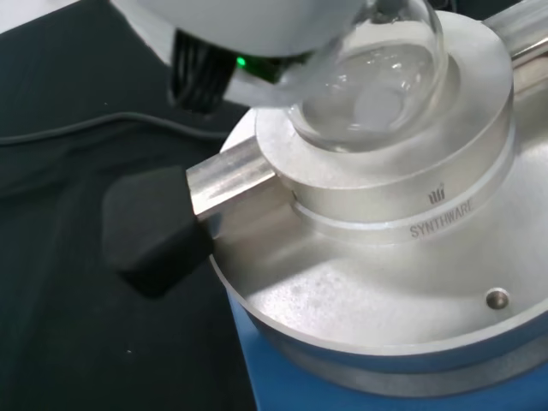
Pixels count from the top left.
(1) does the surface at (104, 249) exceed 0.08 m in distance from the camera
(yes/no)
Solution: yes
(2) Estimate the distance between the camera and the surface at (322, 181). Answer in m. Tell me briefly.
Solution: 0.148 m, roughly.
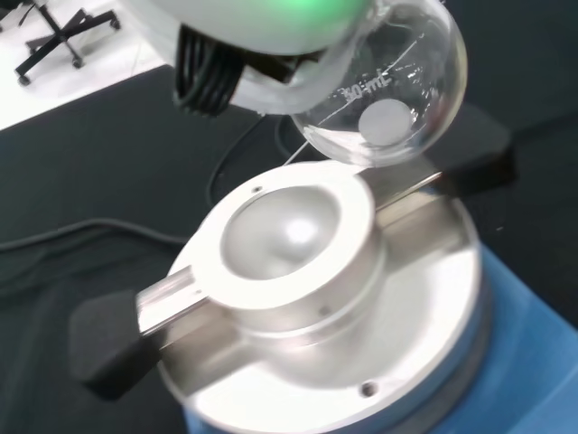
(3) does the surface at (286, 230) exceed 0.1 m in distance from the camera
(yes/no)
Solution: yes
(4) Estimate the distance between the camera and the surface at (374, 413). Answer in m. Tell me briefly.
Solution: 0.185 m, roughly.
